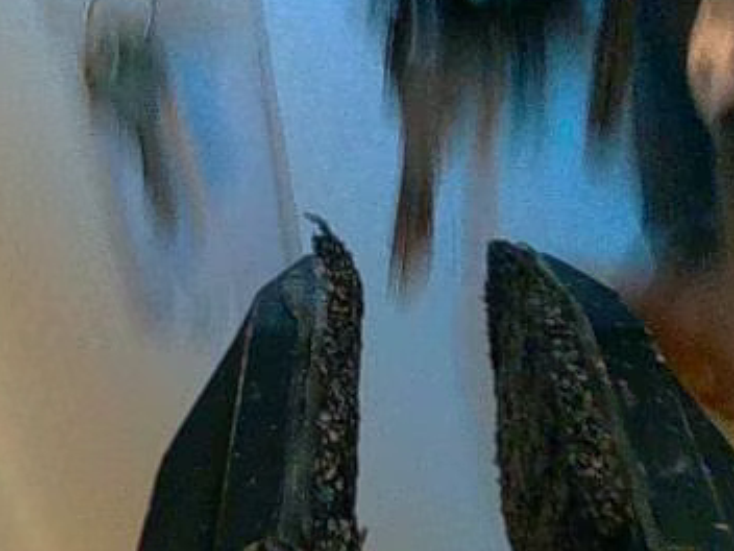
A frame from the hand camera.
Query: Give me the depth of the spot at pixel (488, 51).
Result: 11.0 cm
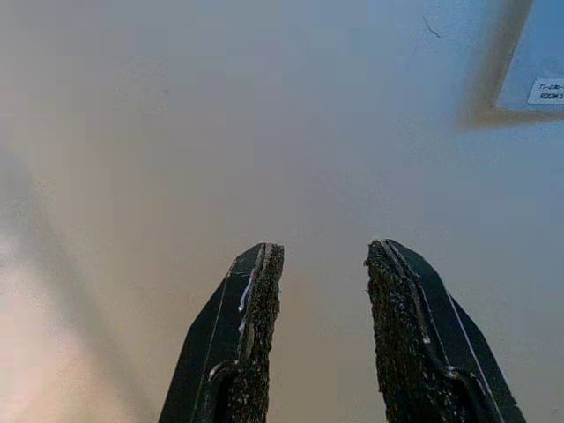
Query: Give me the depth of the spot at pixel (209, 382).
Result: 6.4 cm
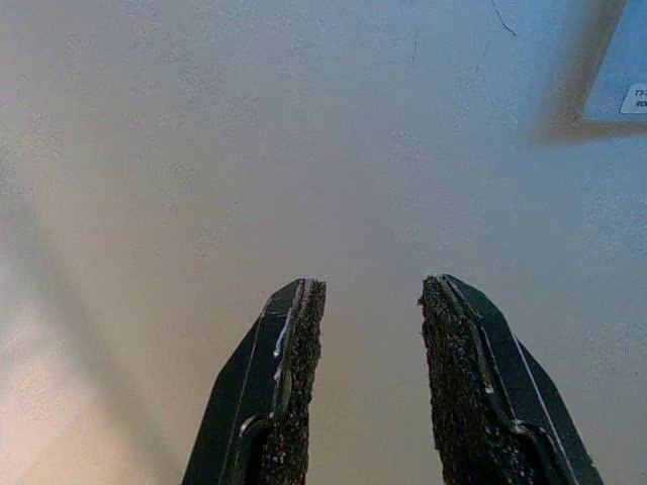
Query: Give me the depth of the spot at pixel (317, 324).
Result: 11.3 cm
